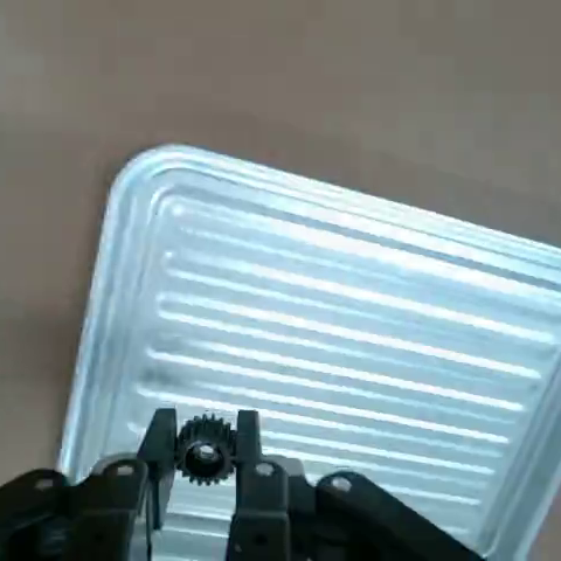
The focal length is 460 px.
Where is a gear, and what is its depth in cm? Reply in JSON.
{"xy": [205, 443], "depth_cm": 14.9}
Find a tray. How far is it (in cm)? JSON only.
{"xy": [410, 347], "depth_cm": 22.2}
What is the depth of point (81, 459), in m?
0.21
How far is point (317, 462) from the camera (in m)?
0.23
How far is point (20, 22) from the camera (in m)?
0.17
